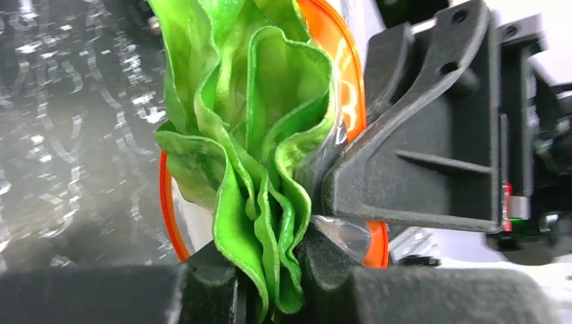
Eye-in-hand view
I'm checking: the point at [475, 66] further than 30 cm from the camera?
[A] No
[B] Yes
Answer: A
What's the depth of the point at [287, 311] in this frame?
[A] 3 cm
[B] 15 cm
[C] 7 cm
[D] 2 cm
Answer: C
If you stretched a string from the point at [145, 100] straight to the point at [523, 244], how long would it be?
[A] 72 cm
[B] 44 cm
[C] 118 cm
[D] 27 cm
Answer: B
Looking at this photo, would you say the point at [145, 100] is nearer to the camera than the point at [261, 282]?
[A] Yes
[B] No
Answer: B
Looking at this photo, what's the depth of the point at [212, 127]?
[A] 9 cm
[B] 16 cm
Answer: A
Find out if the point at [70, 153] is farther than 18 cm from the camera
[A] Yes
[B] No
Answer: A
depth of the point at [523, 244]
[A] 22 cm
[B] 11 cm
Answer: A
